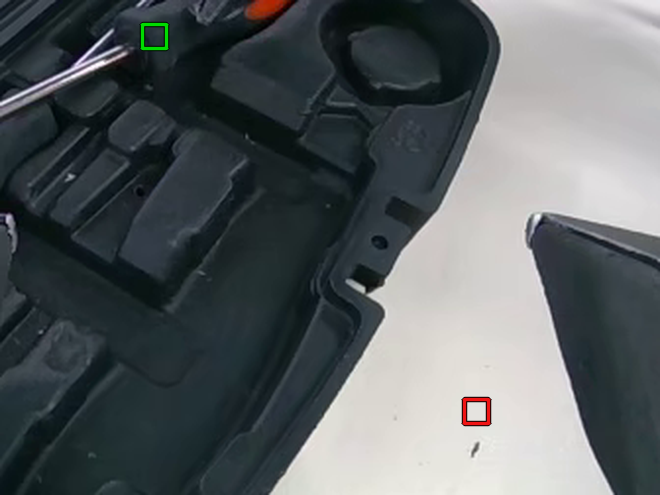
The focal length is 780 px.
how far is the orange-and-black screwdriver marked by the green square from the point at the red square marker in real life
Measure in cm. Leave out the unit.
14.9
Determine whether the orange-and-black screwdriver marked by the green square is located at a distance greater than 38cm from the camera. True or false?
false
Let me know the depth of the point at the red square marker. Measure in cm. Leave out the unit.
23.0
